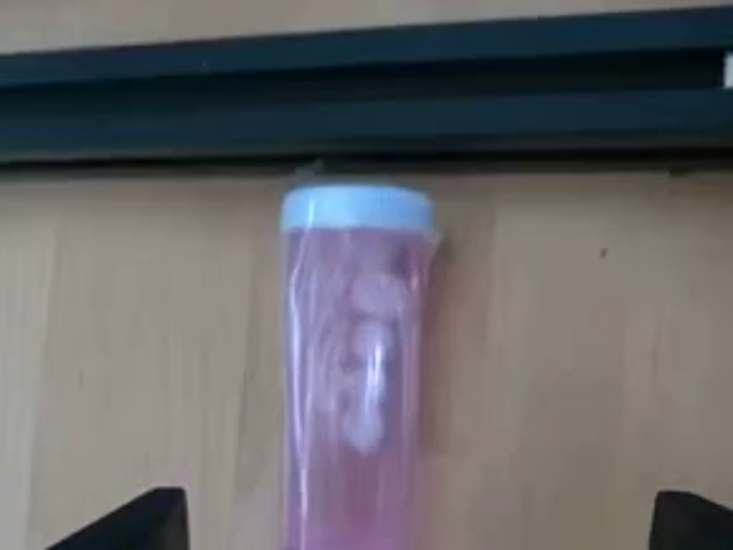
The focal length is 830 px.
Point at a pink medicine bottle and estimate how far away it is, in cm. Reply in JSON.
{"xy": [361, 373], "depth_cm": 14.8}
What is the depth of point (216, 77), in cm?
15.6
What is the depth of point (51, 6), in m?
0.188
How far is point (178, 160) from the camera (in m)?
0.174
